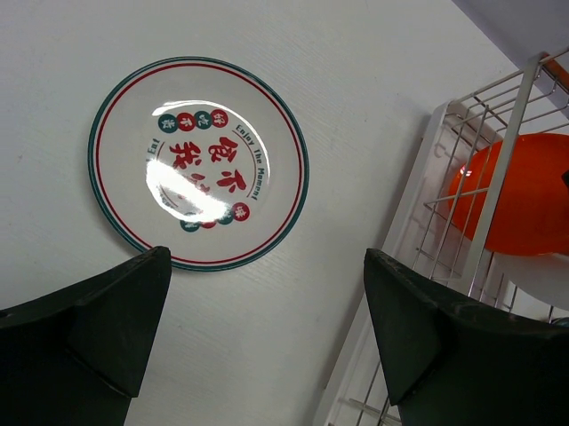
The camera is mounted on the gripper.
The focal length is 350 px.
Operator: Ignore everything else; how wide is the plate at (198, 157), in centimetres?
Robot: Roughly 20.2 cm
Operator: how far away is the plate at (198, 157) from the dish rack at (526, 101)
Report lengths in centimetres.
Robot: Roughly 30.7 cm
